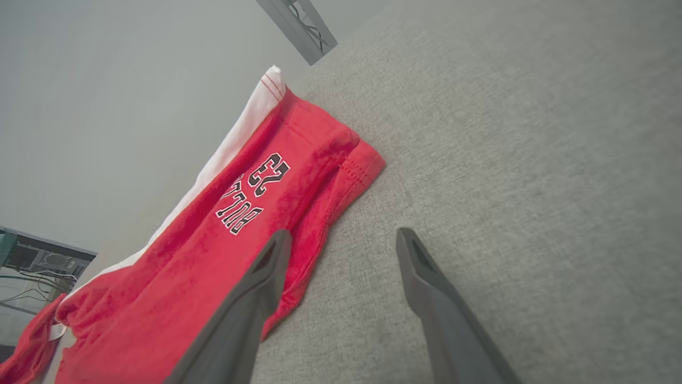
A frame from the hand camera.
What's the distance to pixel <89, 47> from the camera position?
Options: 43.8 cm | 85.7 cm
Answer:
43.8 cm
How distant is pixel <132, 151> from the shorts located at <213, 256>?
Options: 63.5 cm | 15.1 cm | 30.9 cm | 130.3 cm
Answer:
63.5 cm
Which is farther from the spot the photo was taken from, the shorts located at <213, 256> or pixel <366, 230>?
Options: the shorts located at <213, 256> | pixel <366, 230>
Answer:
the shorts located at <213, 256>
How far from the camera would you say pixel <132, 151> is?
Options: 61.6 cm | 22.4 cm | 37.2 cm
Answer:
61.6 cm
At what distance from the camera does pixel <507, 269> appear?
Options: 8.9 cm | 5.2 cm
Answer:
8.9 cm
